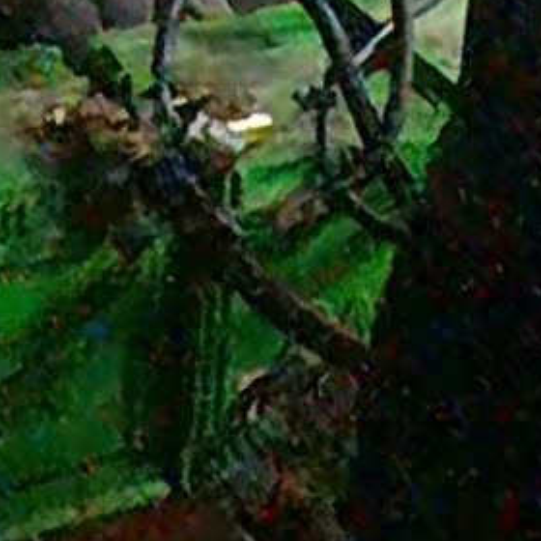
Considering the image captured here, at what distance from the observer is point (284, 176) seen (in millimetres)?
613

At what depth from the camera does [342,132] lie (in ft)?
2.03

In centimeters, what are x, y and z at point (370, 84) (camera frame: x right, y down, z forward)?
(4.7, -8.7, 62.0)

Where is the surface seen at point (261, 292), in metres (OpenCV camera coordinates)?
(-0.004, 0.010, 0.612)

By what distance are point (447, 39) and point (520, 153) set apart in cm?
12.2

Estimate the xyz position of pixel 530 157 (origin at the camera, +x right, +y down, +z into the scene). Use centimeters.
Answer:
(12.0, -5.2, 61.4)

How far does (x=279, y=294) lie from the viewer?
61.6 cm

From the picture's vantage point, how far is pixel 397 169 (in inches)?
24.69

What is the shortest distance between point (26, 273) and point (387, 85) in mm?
190

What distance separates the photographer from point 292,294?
0.62 meters

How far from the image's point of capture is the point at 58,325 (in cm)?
58.3

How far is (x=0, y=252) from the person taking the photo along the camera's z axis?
57.0 centimetres

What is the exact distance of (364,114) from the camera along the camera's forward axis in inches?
24.42

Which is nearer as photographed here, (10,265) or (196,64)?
(10,265)

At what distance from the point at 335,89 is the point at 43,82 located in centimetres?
14.9

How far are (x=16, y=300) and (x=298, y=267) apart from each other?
0.429 feet

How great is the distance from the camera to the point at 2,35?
30.53 inches

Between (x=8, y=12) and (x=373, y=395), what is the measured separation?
0.33 meters
